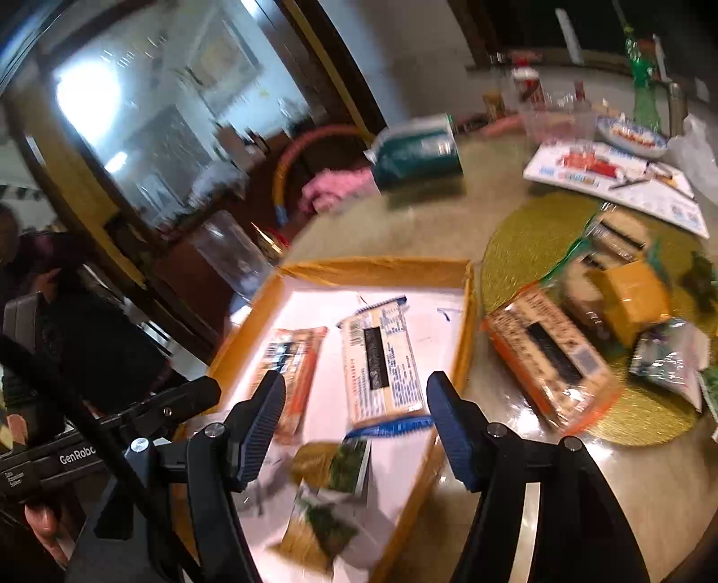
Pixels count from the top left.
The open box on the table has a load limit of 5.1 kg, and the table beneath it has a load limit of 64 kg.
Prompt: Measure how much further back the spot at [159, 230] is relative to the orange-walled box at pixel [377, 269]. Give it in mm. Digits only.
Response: 706

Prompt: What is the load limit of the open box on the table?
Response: The load limit of the open box is 5.1 kg.

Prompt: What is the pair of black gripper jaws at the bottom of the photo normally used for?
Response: It is normally used for grasping and holding objects.

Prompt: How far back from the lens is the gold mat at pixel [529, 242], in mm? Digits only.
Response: 249

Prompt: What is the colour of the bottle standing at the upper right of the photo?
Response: Green

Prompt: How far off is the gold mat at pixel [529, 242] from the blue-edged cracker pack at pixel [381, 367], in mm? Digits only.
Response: 208

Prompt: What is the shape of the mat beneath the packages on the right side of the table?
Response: Round

